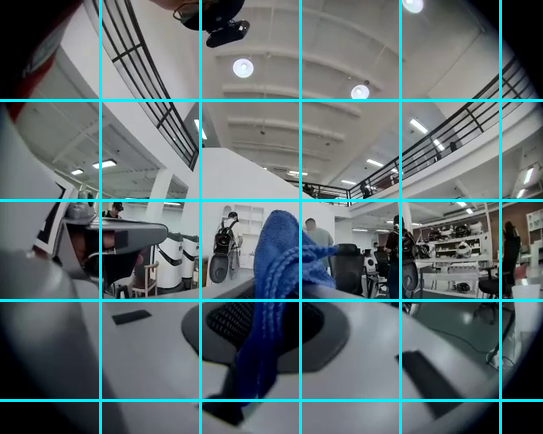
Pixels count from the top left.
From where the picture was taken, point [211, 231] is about 2.76 meters away.
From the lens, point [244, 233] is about 2.80 meters away.
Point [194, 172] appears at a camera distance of 3.20 meters.
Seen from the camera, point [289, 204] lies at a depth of 3.19 meters.
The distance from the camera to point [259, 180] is 3.25 meters.
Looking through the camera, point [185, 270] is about 2.02 meters away.
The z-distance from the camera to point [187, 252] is 2.13 meters.
